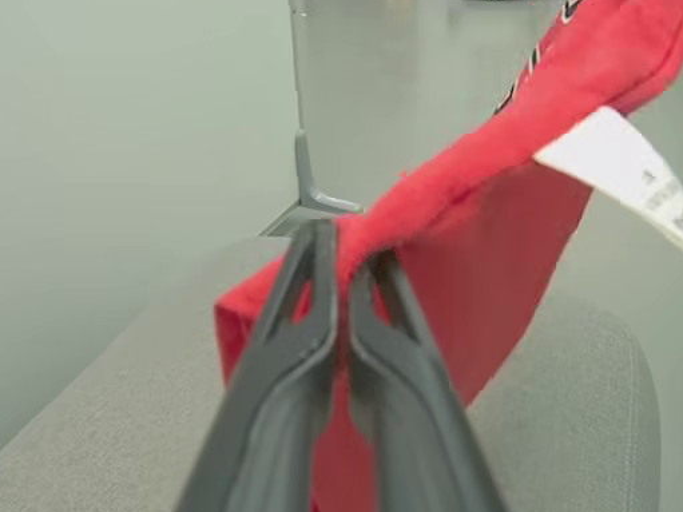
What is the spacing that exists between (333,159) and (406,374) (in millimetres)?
2021

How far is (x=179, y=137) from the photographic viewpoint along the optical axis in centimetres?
109.2

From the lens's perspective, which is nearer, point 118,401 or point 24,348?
point 118,401

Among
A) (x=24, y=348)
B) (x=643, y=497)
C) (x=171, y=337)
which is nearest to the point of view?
(x=643, y=497)

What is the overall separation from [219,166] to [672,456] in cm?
88.0

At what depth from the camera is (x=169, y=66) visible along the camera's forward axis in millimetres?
1027

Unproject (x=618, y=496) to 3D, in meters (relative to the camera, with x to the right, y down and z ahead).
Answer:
(0.216, 0.188, 0.529)

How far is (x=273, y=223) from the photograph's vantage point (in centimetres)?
144.5

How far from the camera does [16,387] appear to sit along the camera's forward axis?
885mm

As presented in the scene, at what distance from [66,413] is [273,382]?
0.59 meters

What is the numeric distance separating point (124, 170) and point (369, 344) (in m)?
0.98

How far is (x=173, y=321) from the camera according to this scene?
2.313ft

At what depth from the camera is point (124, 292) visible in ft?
3.44

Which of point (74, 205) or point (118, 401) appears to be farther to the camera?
point (74, 205)

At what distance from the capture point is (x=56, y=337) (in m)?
0.93

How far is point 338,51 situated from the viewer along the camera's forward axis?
10.049 feet

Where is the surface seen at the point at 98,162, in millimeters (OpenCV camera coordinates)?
(-355, -136, 934)

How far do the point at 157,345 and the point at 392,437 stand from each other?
63.2cm

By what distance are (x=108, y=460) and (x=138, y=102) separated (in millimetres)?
613

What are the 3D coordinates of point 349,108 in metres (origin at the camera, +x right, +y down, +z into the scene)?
(0.030, -0.563, 2.472)

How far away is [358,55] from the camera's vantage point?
3.02 m

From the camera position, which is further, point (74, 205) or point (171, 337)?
point (74, 205)

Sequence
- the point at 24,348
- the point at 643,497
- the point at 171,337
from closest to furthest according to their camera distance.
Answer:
the point at 643,497 < the point at 171,337 < the point at 24,348
